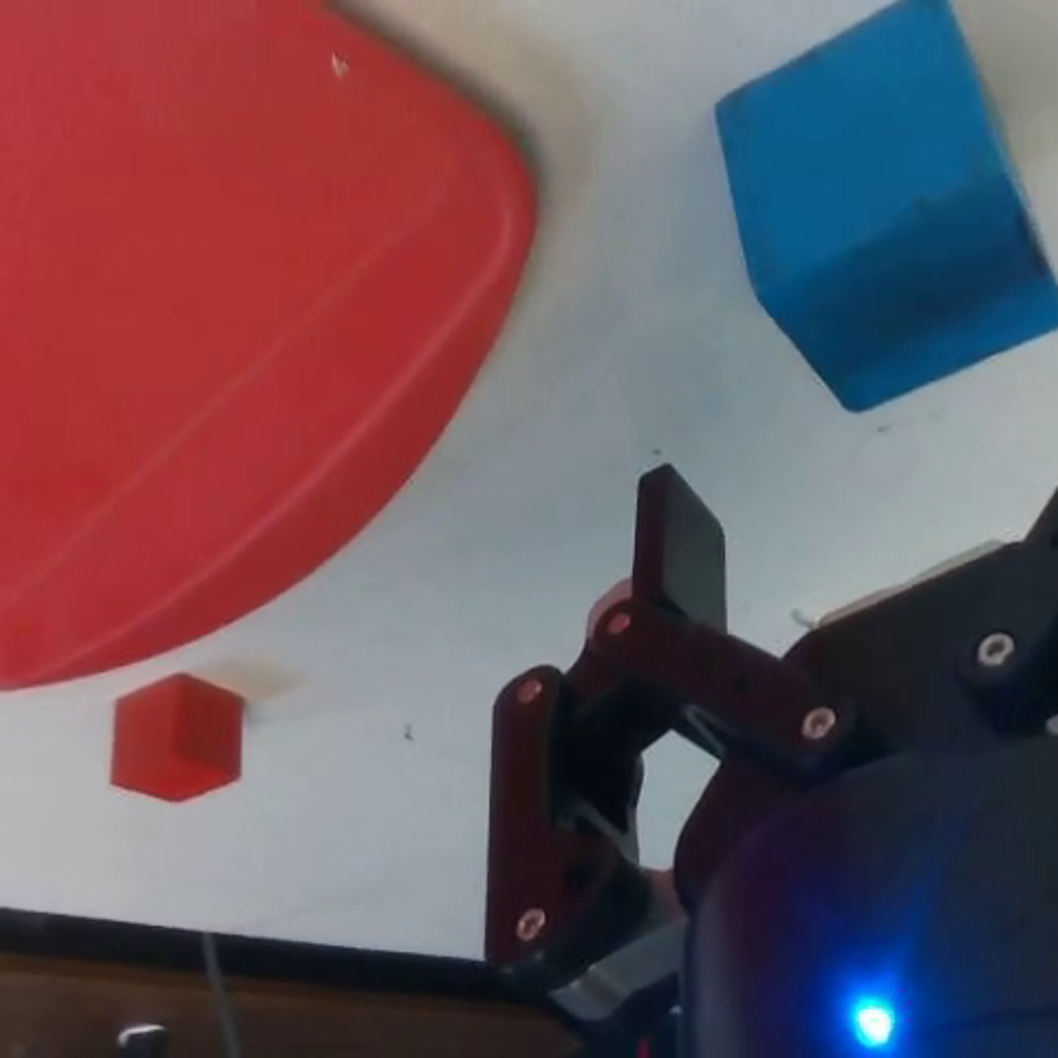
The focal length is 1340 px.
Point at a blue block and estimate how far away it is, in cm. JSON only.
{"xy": [893, 254], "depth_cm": 24.0}
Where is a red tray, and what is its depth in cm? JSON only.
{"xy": [263, 230], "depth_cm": 27.3}
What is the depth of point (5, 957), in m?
0.78
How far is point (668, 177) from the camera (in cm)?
28.2
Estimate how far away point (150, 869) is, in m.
0.57
